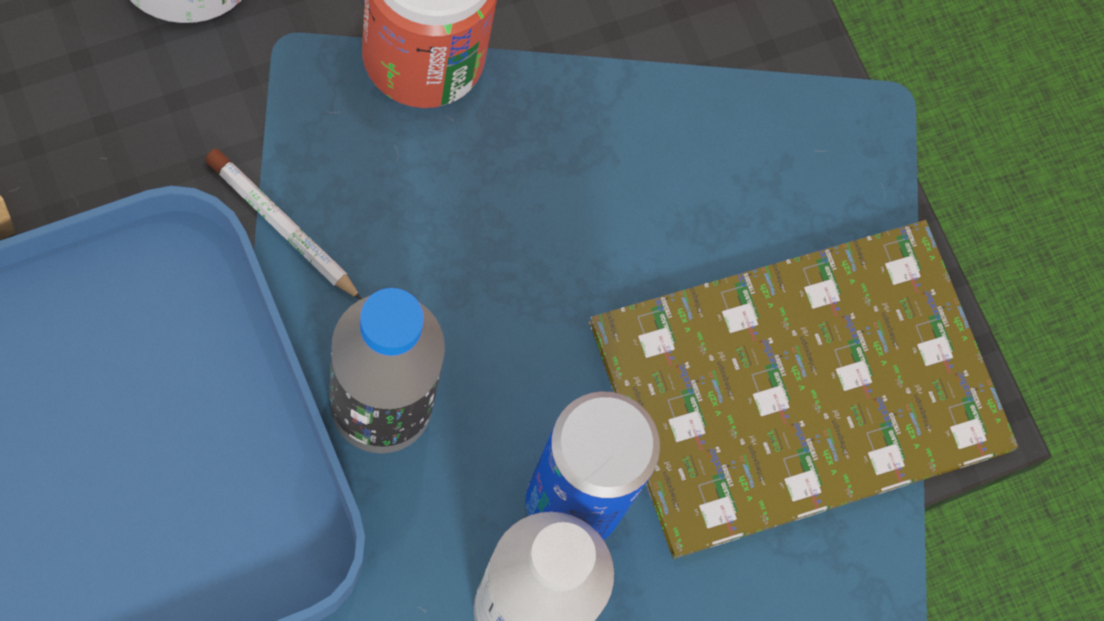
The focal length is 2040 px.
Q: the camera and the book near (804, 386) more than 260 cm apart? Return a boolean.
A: false
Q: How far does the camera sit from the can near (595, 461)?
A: 98.3 cm
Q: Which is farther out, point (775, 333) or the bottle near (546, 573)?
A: point (775, 333)
